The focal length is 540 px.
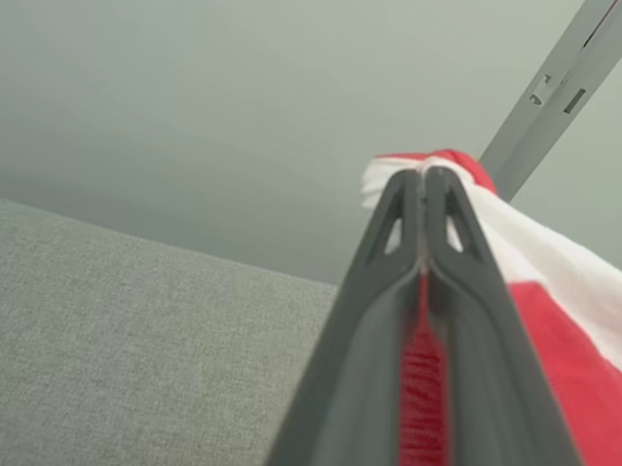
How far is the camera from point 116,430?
11.90 inches

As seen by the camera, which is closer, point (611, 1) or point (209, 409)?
point (209, 409)

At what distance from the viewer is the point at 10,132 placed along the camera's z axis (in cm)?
65.1

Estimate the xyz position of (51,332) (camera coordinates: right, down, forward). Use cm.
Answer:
(-14.1, 5.3, 33.0)

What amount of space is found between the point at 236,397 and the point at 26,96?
0.457 m

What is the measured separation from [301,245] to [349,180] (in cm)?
12.6

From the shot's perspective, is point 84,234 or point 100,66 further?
point 100,66

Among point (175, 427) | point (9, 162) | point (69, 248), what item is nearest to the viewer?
point (175, 427)

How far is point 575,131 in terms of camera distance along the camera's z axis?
584 millimetres

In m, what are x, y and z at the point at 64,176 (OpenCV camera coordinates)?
(-0.290, -0.070, 0.688)

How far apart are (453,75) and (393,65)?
67 millimetres

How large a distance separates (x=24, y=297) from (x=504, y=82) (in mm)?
471

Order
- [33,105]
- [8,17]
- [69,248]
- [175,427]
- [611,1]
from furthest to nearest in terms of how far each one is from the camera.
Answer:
[33,105], [8,17], [611,1], [69,248], [175,427]

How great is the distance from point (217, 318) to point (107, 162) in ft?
1.215

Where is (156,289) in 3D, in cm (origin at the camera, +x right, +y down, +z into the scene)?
(-9.9, 3.5, 37.9)

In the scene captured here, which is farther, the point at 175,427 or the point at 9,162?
the point at 9,162

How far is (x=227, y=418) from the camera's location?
325 mm

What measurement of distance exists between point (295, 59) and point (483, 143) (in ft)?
0.781

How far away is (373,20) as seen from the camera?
1.691 feet

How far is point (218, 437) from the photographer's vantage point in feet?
1.036

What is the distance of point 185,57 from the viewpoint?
56.5 centimetres

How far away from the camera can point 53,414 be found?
0.982 ft

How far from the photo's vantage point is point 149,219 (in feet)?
2.372
